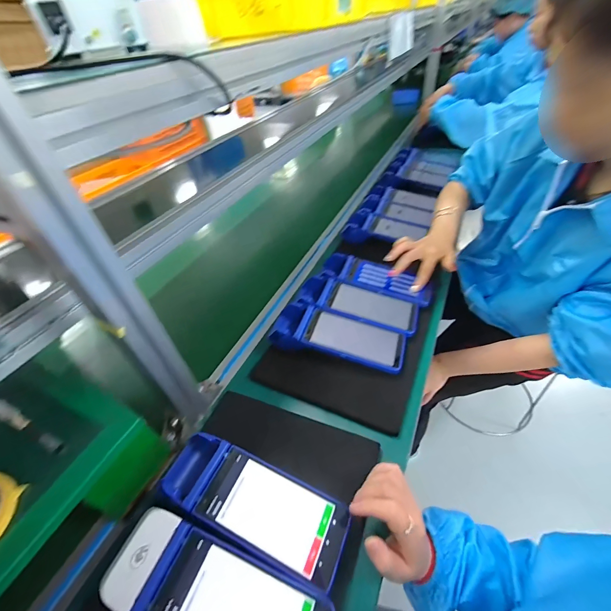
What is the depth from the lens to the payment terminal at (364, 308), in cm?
57.1
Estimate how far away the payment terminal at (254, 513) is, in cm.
35.3
